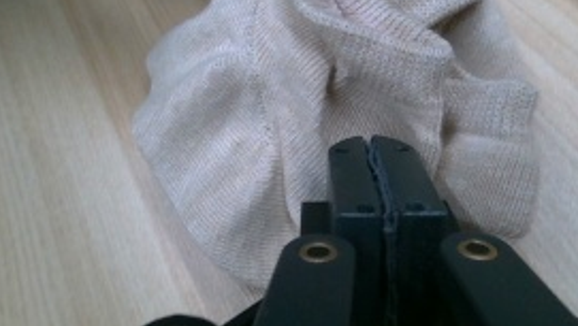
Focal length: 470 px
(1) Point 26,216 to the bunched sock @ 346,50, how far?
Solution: ~4.3 inches.
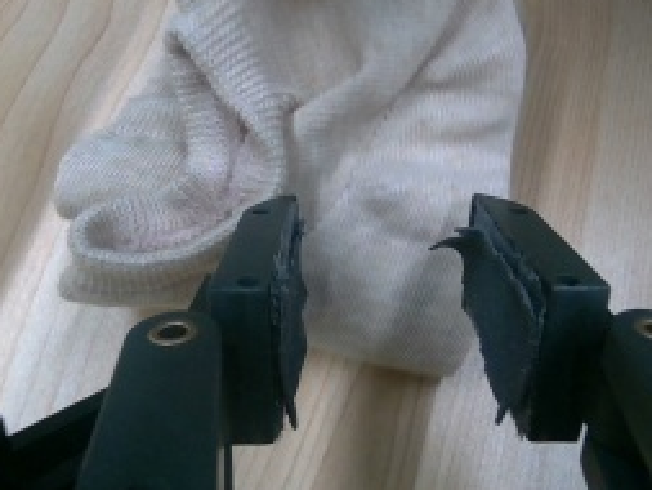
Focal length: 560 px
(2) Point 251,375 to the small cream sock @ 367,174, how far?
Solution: ~2.1 inches.
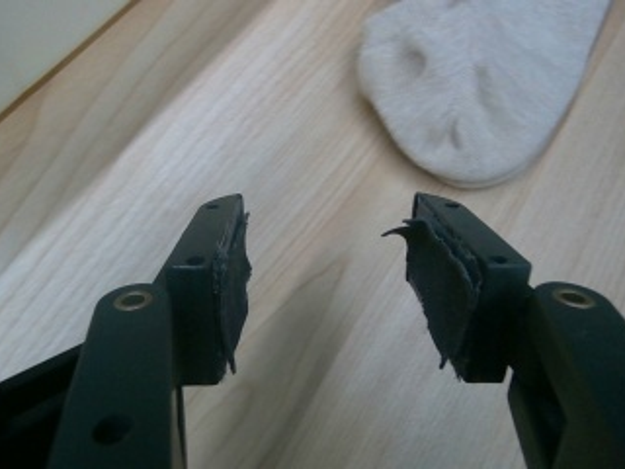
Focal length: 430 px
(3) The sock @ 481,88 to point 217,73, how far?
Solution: ~4.0 inches.
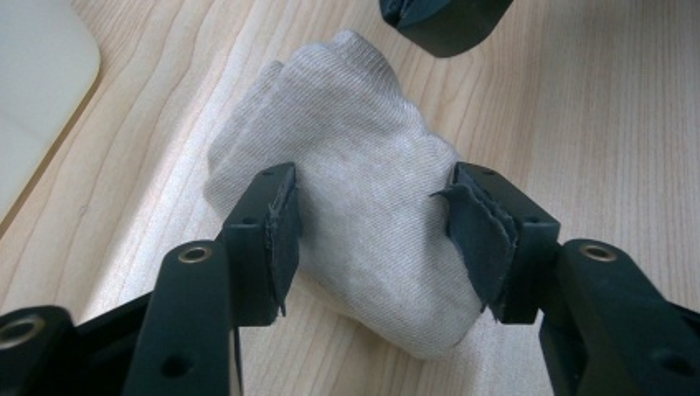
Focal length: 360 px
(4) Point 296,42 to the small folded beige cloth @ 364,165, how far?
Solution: ~3.6 inches.
